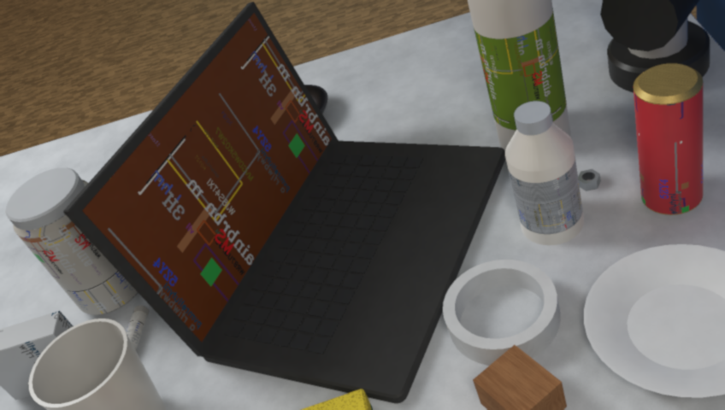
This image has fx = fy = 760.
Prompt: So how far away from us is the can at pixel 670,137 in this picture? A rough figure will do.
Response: 63 centimeters

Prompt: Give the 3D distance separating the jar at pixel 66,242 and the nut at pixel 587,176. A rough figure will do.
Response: 52 centimeters

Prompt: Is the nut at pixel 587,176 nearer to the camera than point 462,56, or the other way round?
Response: the nut at pixel 587,176

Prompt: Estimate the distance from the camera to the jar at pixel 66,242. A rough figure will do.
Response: 75 centimeters

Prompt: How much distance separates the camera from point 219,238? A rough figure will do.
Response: 74 centimeters

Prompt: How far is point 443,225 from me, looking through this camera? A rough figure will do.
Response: 75 centimeters

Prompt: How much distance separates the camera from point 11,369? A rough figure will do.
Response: 73 centimeters

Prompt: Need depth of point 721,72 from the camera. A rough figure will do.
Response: 81 centimeters

